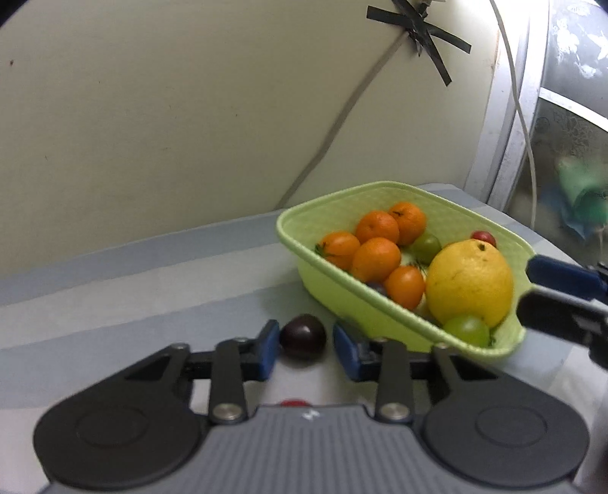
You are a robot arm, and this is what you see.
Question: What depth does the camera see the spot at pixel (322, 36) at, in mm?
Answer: Approximately 230 millimeters.

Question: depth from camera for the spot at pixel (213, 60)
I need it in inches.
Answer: Approximately 7.9 inches.

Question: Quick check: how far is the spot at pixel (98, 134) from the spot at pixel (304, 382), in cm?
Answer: Approximately 26.1 centimeters.

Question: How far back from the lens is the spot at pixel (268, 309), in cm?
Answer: Approximately 19.2 centimeters.

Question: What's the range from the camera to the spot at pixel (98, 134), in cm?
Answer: Approximately 18.1 centimeters.

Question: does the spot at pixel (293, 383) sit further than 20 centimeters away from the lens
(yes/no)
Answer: No.

